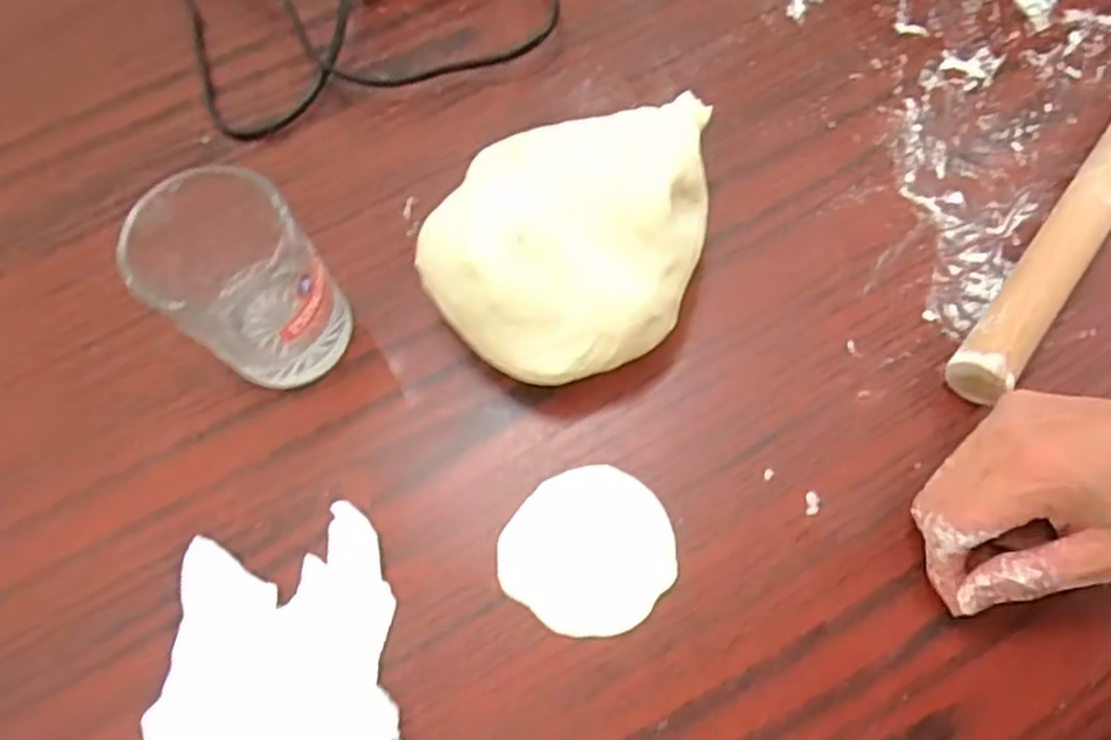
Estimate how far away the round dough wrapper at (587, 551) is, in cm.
34.1
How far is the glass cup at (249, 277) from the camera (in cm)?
34.0
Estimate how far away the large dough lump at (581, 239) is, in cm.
36.1
